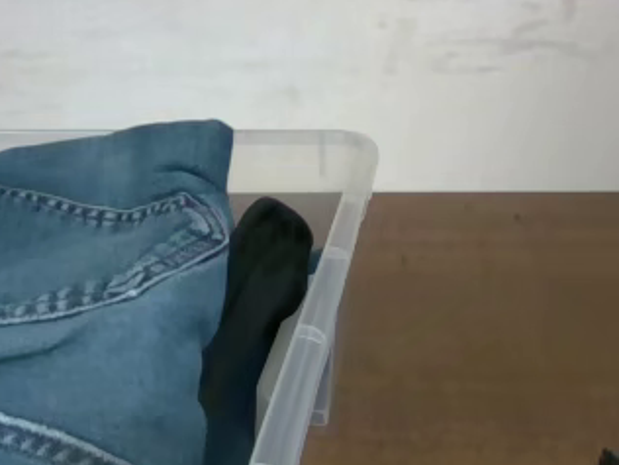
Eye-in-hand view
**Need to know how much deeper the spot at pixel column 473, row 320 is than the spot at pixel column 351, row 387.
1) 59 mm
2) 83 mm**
1) 59 mm

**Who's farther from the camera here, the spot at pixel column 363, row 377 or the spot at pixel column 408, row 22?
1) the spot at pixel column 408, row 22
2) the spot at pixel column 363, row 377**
1) the spot at pixel column 408, row 22

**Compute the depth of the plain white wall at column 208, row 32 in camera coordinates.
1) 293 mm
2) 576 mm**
2) 576 mm

